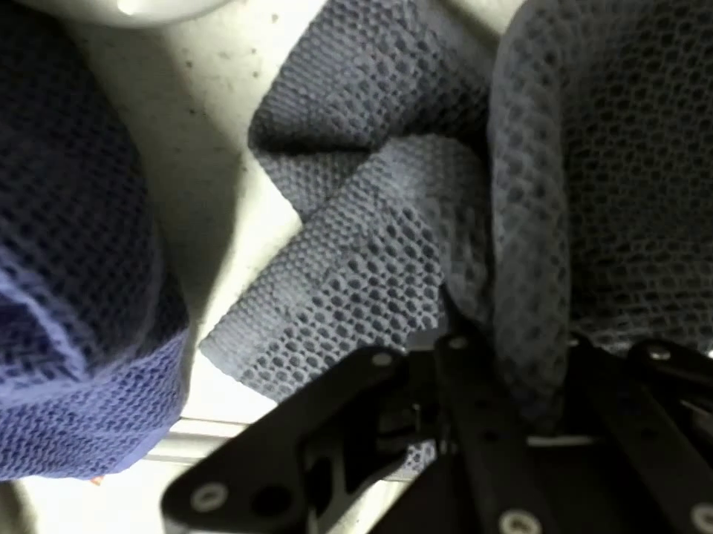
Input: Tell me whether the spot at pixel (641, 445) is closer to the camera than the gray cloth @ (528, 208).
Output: Yes.
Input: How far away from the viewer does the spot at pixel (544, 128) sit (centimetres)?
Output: 11.4 cm.
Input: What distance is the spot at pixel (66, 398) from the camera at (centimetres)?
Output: 22.0 cm.
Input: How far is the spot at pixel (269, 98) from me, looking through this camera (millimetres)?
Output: 162 mm.
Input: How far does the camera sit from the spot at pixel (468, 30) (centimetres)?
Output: 14.7 cm.
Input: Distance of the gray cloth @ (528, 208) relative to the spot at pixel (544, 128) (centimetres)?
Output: 1.8 cm.
